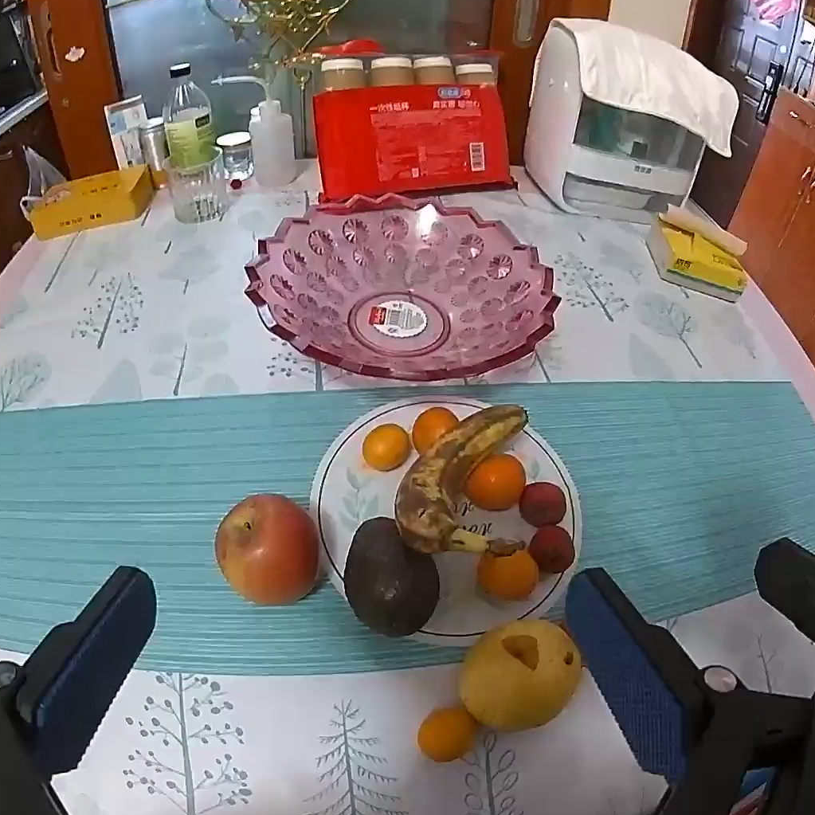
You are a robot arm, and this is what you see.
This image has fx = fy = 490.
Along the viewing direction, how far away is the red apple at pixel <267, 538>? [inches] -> about 10.9 inches
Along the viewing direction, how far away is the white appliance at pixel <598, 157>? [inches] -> about 20.8 inches
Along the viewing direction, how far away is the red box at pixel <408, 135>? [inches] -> about 21.7 inches
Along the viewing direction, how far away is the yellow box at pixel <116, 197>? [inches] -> about 22.8 inches
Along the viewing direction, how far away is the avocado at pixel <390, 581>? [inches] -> about 10.5 inches
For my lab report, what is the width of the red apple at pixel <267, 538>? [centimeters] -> about 6.2 centimeters
